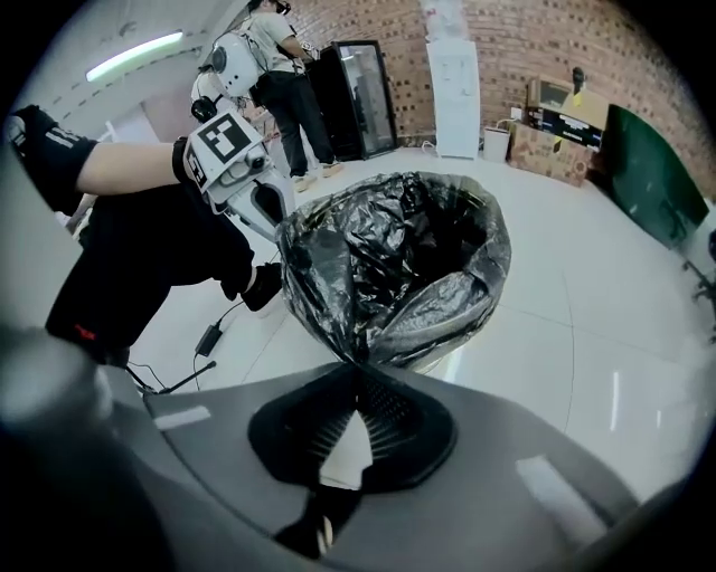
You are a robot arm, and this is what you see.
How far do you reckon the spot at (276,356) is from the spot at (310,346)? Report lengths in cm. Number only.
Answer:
11.1
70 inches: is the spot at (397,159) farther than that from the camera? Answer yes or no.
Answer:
no
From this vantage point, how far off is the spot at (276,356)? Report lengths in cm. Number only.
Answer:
42.7
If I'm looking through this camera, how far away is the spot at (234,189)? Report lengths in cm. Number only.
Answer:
17.8
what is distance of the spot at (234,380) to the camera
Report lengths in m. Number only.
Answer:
0.402
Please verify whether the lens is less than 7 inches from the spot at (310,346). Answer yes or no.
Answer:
no
